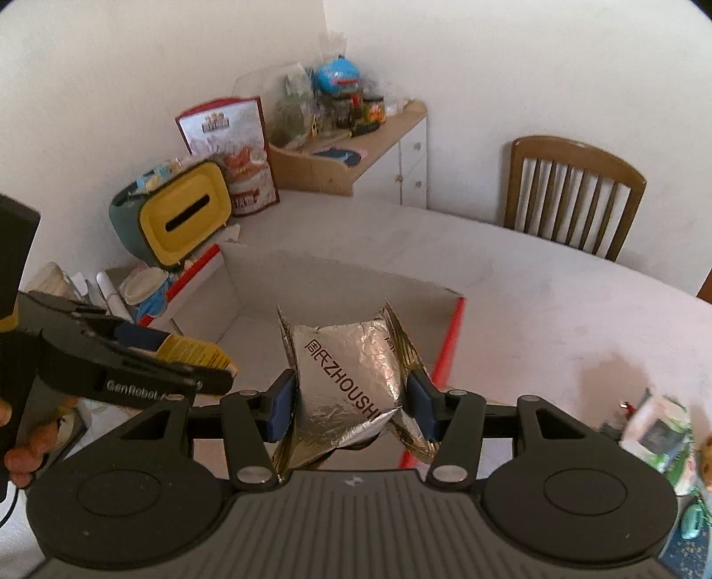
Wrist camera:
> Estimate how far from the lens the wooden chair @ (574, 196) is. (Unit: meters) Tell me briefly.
Close to 0.853m.
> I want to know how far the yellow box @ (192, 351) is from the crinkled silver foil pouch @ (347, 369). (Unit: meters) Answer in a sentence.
The distance is about 0.144m.
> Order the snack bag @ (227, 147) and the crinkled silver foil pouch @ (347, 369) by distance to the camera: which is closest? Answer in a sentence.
The crinkled silver foil pouch is closer to the camera.
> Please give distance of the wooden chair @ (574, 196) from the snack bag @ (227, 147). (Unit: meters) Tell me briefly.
Estimated: 0.987m.
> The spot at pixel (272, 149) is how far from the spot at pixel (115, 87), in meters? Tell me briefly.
Around 0.366m.
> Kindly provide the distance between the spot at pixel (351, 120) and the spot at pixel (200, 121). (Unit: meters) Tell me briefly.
About 0.496m apart.
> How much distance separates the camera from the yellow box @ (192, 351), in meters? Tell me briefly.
Approximately 0.216m.
